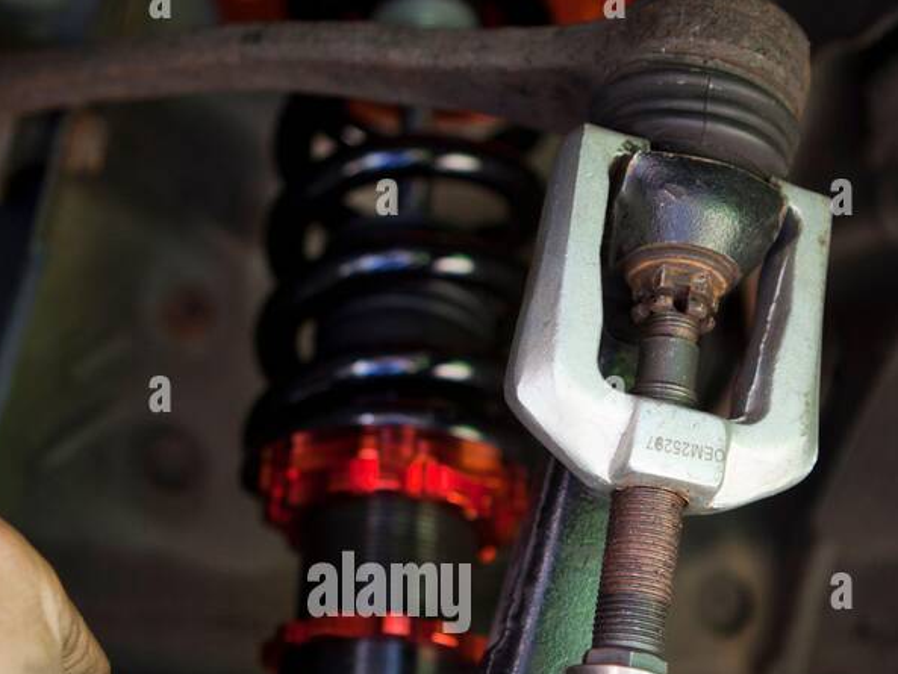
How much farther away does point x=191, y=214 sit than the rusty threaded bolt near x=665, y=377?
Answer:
roughly 28.8 cm
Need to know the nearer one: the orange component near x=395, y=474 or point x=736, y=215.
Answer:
point x=736, y=215
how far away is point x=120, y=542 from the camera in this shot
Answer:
roughly 81.2 cm
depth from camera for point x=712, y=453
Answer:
roughly 50.8 cm
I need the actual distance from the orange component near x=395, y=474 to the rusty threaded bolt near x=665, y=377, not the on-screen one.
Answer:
roughly 12.5 cm
